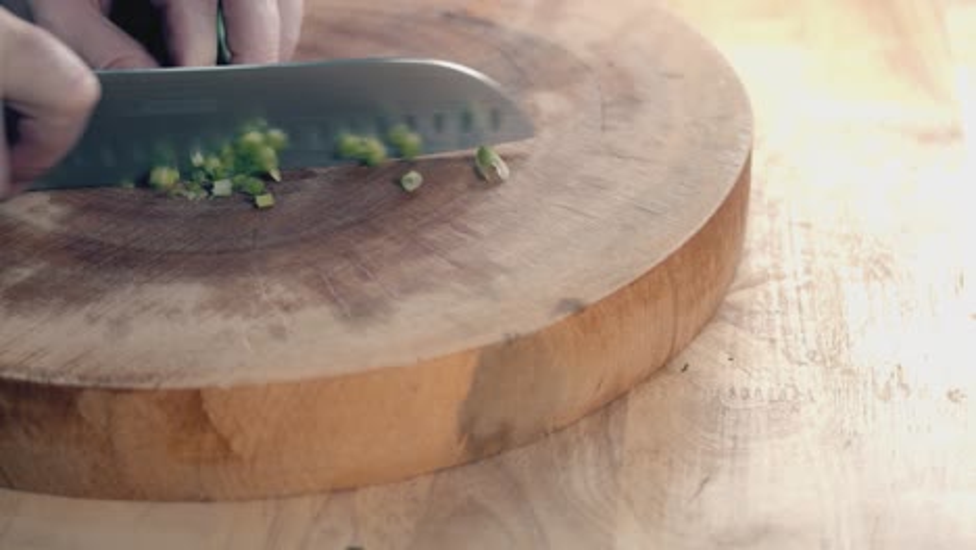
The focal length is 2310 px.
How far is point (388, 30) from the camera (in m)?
0.947
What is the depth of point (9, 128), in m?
0.807
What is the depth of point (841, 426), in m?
0.779
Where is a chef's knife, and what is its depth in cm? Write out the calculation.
Position in the image: (290, 109)
Edges: (32, 188), (507, 96)
Size in the image = √((507 - 32)² + (188 - 96)²) = 484 px
Actual size ≈ 17.5 cm
Depth = focal length × actual size / size in the image = 2310 × 17.5 / 484 = 83.5 cm
